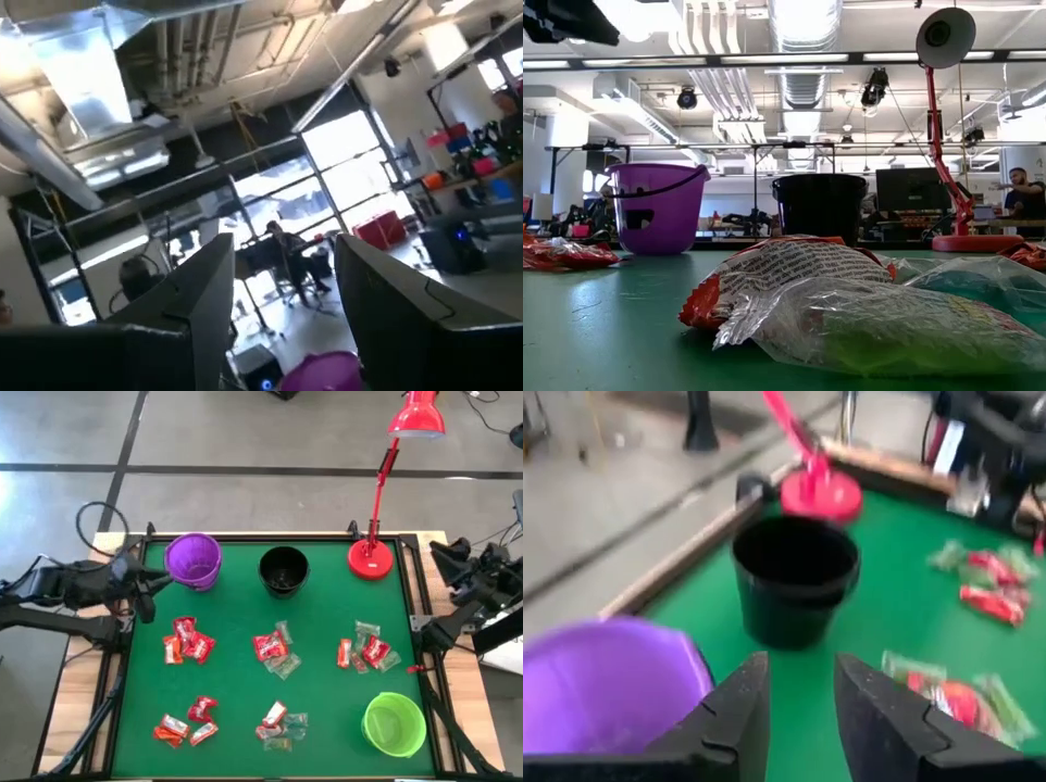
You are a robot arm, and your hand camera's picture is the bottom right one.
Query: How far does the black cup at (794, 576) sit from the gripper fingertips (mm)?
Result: 438
